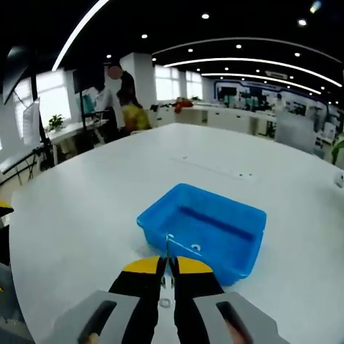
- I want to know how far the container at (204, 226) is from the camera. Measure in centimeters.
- about 24.9 cm
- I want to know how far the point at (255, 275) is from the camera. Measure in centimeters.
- about 15.6 cm
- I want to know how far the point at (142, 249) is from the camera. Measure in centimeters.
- about 21.2 cm
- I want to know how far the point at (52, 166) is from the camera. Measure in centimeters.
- about 69.1 cm
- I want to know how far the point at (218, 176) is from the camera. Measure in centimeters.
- about 40.5 cm
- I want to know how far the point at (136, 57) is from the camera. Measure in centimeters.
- about 313.5 cm
